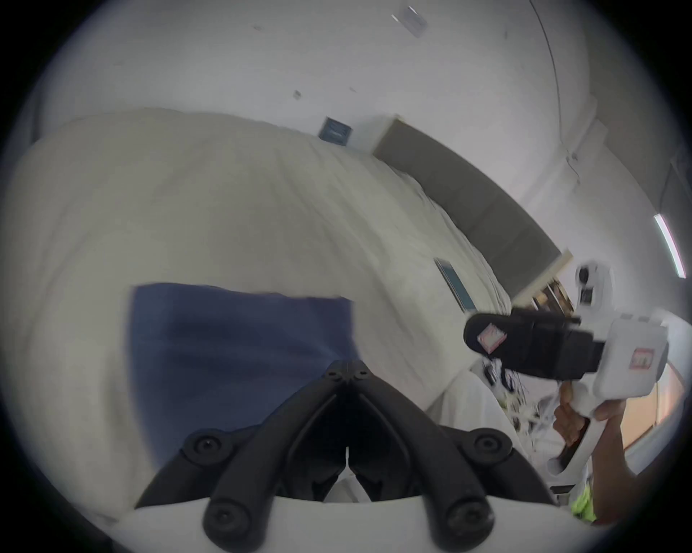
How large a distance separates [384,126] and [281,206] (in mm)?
1205

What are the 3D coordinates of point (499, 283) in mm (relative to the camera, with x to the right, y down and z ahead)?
(588, 24, 645)

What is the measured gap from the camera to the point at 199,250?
20.4cm

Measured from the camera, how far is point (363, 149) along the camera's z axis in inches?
47.10

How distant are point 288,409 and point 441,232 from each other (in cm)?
75.2

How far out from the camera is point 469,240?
73.8 centimetres

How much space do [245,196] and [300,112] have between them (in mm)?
915

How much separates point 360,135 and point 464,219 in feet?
2.787

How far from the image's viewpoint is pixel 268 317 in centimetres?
19.6

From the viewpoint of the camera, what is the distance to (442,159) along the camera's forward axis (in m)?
0.807

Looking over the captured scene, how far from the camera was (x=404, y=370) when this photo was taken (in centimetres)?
25.1

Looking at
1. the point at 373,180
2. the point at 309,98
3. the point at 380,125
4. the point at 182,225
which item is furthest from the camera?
the point at 380,125

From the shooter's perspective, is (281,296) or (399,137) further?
(399,137)

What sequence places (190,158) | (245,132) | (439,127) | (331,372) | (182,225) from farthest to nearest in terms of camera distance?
(439,127) > (245,132) > (190,158) > (182,225) > (331,372)

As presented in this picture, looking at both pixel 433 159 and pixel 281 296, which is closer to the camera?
pixel 281 296

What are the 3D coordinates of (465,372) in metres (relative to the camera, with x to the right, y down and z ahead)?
(0.230, 0.183, 0.324)

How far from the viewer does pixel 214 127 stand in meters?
0.454

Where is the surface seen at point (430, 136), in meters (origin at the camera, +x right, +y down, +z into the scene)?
(0.440, -0.733, 0.850)

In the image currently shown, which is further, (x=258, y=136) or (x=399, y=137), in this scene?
(x=399, y=137)

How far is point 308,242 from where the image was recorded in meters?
0.312

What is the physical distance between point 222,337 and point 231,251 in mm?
116

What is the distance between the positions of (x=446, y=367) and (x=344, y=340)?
0.196 metres

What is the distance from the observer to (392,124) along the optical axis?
1.022 m
